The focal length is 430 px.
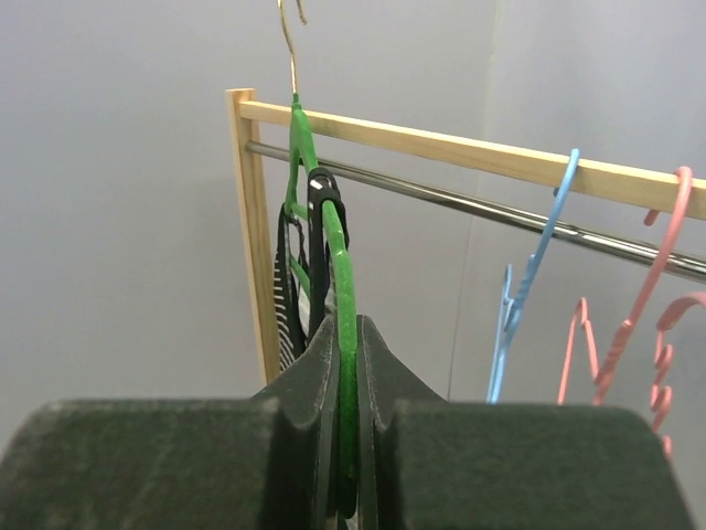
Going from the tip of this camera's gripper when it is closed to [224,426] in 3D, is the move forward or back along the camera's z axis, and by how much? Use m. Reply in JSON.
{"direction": "back", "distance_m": 0.116}

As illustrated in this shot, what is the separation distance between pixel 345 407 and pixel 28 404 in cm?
51.7

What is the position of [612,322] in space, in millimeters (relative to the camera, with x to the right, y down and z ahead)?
(285, 58, 471)

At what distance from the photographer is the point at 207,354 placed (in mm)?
543

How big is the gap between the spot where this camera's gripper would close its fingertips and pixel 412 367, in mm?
611

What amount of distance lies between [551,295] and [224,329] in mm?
411

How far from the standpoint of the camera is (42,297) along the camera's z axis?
42.5 centimetres

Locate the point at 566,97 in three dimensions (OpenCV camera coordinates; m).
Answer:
(0.226, -0.183, 0.456)

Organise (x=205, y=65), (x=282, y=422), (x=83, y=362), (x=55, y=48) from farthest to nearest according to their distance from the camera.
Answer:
(x=83, y=362) → (x=205, y=65) → (x=55, y=48) → (x=282, y=422)

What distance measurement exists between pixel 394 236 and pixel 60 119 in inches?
15.69

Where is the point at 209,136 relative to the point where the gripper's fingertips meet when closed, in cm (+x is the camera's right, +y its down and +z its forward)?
(-14.7, -15.6, 29.4)

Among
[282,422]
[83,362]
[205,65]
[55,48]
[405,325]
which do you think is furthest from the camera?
[405,325]

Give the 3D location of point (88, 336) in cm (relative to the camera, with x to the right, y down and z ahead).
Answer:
(-28.5, 7.1, 46.2)

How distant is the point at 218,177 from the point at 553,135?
373mm

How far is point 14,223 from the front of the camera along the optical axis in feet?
1.28

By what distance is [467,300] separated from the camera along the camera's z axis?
0.70 meters

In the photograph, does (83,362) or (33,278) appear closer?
(33,278)

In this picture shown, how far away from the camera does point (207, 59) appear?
414mm

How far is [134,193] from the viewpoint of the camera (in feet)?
1.41

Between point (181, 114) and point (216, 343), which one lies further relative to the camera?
point (216, 343)

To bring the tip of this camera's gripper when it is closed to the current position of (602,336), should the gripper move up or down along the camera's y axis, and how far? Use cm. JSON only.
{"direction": "down", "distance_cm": 5.6}

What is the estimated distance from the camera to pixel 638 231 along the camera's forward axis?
1.391 ft

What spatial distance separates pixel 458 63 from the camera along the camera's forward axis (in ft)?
1.77

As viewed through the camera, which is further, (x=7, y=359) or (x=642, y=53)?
(x=7, y=359)

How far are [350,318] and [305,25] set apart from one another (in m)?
0.42

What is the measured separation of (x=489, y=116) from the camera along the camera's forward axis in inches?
22.21

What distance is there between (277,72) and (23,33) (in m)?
0.21
